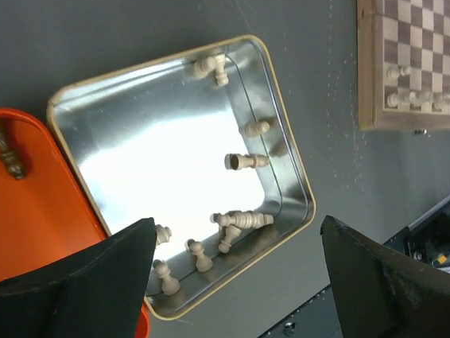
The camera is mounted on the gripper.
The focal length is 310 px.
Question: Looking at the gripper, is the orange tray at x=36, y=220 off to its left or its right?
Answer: Left.

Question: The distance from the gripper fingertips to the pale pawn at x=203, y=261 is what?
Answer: 0.153 meters.

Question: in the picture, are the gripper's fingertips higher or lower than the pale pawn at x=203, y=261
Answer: Higher.

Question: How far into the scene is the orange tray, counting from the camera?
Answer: 0.230 meters.

